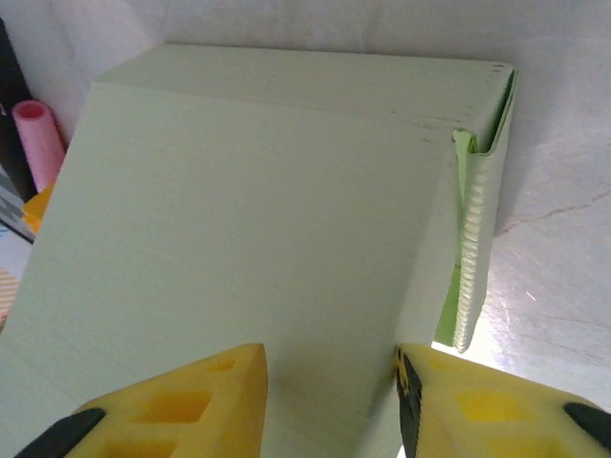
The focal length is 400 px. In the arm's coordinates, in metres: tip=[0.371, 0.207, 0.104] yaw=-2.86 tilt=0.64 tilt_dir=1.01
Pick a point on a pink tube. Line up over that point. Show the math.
Pink tube: at (39, 140)
Spot straight below the gripper: (330, 365)
Offset right in the picture ≈ -0.280 m
Offset up in the picture ≈ -0.092 m (measured in the arm's xy plane; from this camera angle, the point appears above the landing spot)
Picture right, in the arm's axes = (cos(yaw), sin(yaw)) = (cos(-2.86), sin(-2.86)) = (-0.961, -0.278)
Picture up, in the arm's axes = (-sin(yaw), cos(yaw)) = (0.278, -0.961)
Move = offset right × picture right + offset up × picture up = -0.280 × (-0.961, -0.278) + (-0.092) × (0.278, -0.961) = (0.244, 0.166) m
Target = tip + move = (0.371, 0.207) + (0.244, 0.166) = (0.615, 0.373) m
Length of the move = √(0.244² + 0.166²) = 0.295 m
Lined up before moving (within 0.02 m)? 0.295 ≥ 0.02, so no
